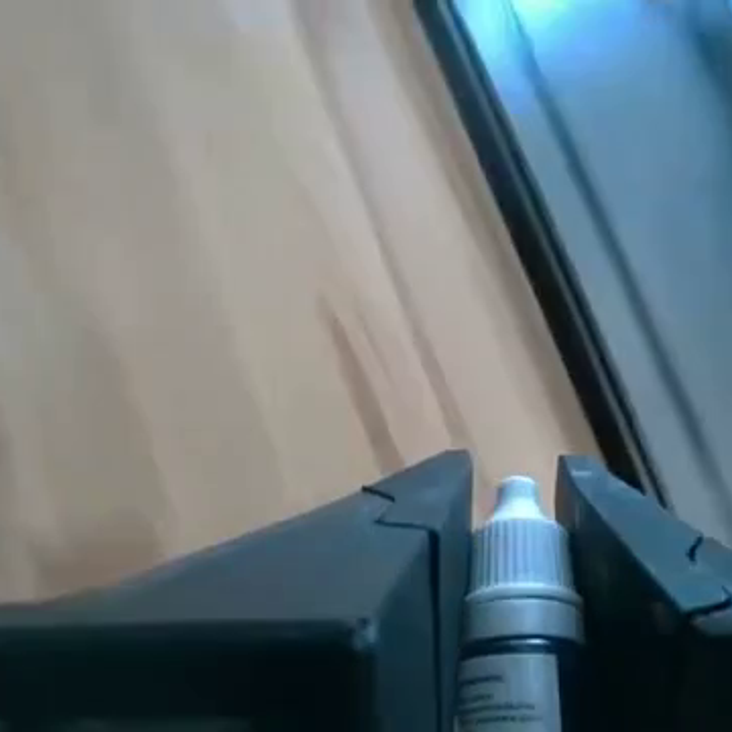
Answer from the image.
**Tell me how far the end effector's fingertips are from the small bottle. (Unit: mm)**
33

